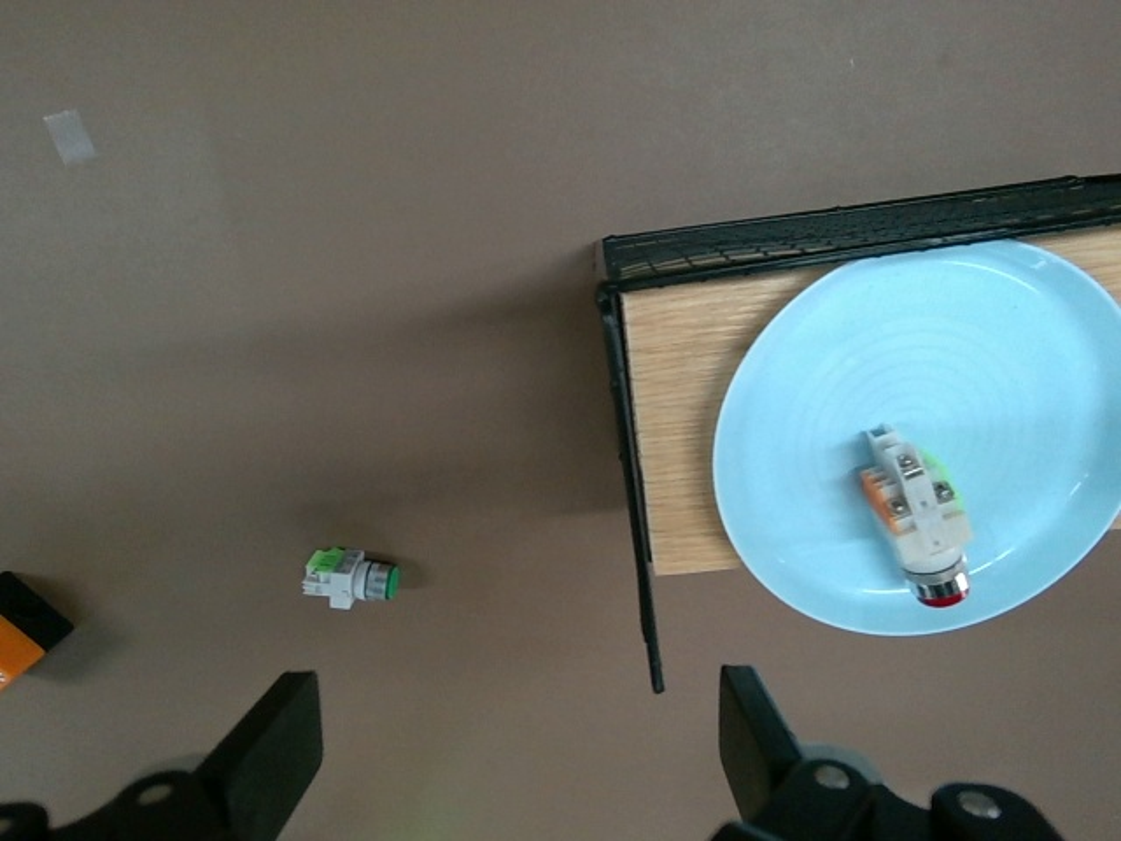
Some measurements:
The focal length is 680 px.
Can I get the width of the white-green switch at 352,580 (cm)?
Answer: 4.4 cm
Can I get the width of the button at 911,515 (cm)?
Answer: 3.4 cm
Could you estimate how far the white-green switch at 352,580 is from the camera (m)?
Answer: 0.501 m
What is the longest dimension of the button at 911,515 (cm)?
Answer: 8.6 cm
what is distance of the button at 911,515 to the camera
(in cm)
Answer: 29.9 cm
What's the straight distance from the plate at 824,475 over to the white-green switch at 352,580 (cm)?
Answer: 34.4 cm
